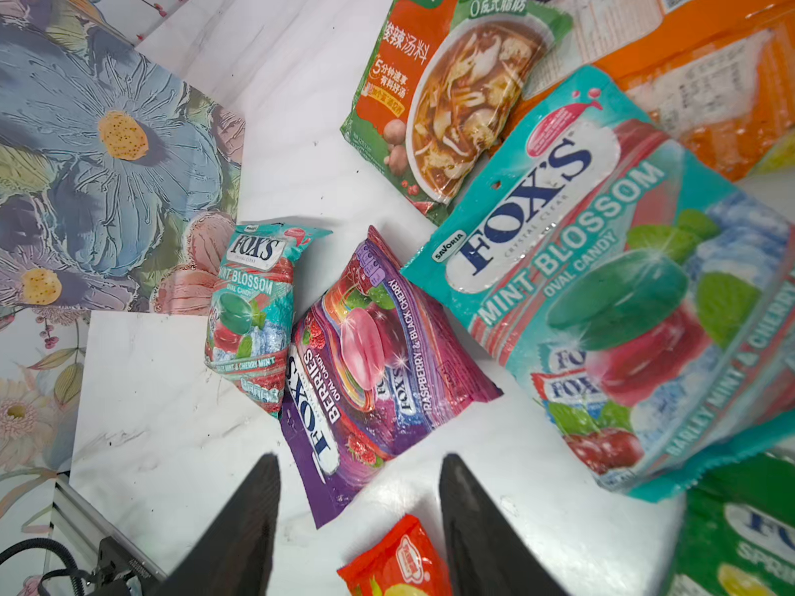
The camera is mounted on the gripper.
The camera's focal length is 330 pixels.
<question>To decrease the gap between the red snack packet @ (400, 567) and the green packet @ (744, 501) by moving only the red snack packet @ (400, 567), do I sweep it left or right in the image?</question>
<answer>Right.</answer>
<question>Which way, right or left, would the green packet @ (744, 501) travel in the picture if someone kicked it straight away from the red snack packet @ (400, 567)?</question>
<answer>Right.</answer>
